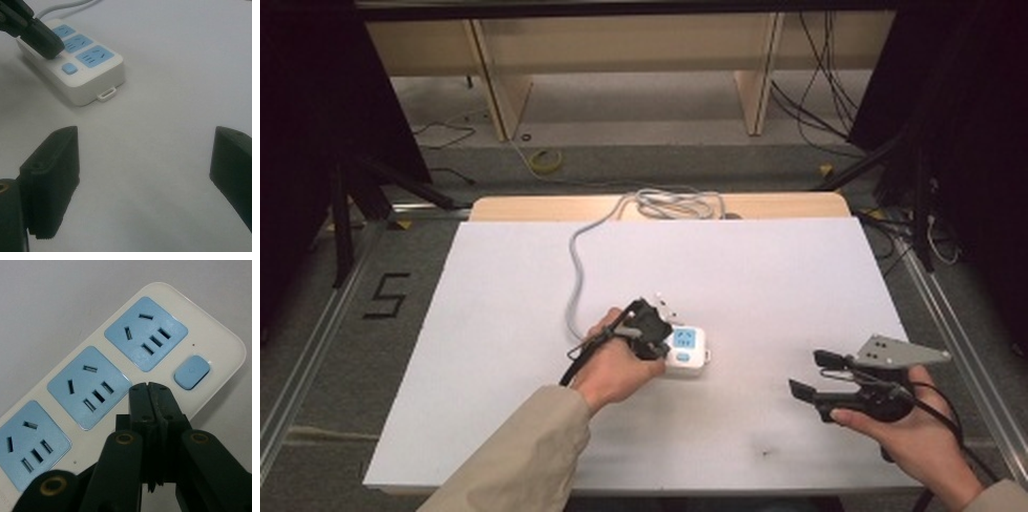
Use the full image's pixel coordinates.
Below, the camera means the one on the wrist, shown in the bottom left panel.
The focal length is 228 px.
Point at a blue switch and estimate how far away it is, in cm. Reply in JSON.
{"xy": [191, 371], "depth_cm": 11.6}
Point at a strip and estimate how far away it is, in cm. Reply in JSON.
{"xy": [87, 386], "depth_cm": 12.0}
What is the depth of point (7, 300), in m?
0.179
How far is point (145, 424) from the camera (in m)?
0.076
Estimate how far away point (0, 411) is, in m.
0.153
